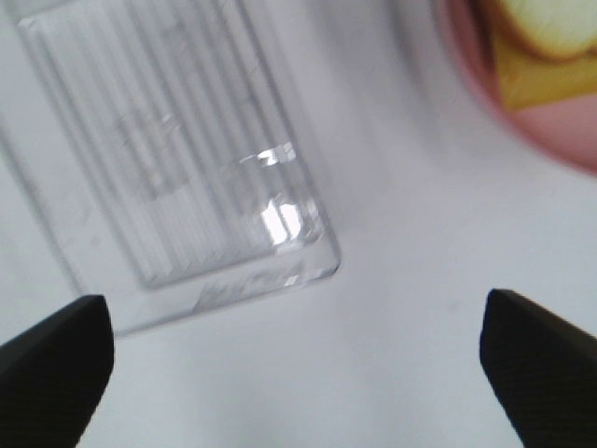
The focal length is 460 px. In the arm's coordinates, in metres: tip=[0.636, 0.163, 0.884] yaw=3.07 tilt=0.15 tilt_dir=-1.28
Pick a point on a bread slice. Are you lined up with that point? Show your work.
Bread slice: pixel (556, 30)
Spot straight below the gripper: (305, 202)
Offset right in the picture: about 0.117 m
Offset up in the picture: about 0.093 m
Picture right, in the arm's axes = (cos(yaw), sin(yaw)) = (cos(3.07), sin(3.07)) = (-0.997, 0.072)
Picture up, in the arm's axes = (-sin(yaw), cos(yaw)) = (-0.072, -0.997)
Move = offset right * picture right + offset up * picture up = 0.117 * (-0.997, 0.072) + 0.093 * (-0.072, -0.997) = (-0.123, -0.084) m
Goal = tip + move = (0.636, 0.163) + (-0.123, -0.084) = (0.513, 0.079) m
Length of the move = sqrt((-0.123)^2 + (-0.084)^2) = 0.149 m
Lined up (within 0.02 m)? 0.149 >= 0.02, so no
